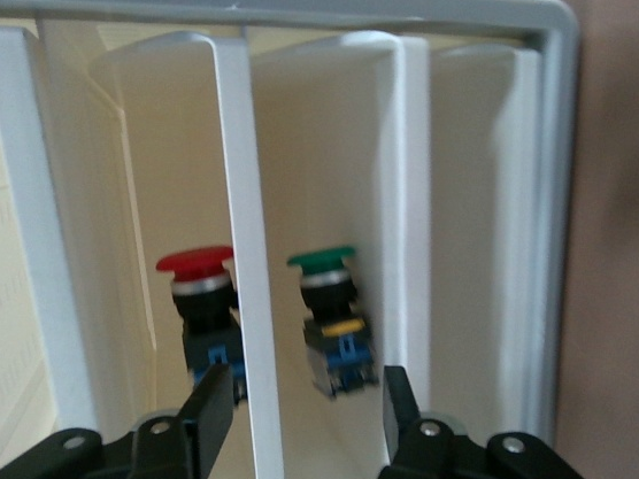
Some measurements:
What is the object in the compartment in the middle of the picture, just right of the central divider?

It is a push button switch with a green mushroom-shaped cap.

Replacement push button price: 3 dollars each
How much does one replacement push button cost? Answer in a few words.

3 dollars each

Judging from the image, how far is the green-capped button near (330, 311) from the spot at (611, 414)?

142mm

what is distance of the red-capped button near (198, 292) to the camera

200mm

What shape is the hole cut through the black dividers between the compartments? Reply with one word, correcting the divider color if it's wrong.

White

What's the depth to the spot at (241, 46)?

151mm

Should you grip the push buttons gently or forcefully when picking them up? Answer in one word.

Gently

